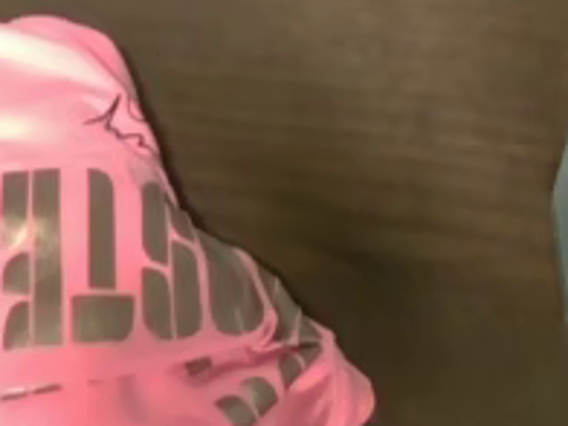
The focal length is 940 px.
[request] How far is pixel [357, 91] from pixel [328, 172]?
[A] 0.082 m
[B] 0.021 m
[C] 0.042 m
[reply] [C] 0.042 m
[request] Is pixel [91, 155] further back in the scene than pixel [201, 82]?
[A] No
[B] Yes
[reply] [A] No
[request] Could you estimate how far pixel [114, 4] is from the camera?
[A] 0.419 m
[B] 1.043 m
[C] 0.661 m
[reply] [A] 0.419 m
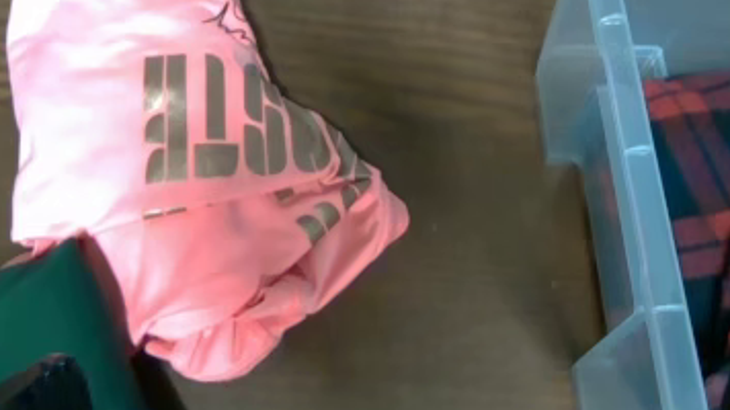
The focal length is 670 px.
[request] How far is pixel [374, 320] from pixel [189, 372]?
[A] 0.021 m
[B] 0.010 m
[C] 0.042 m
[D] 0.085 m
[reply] [D] 0.085 m
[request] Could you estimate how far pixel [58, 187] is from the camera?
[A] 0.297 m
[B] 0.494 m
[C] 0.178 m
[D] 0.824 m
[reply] [A] 0.297 m
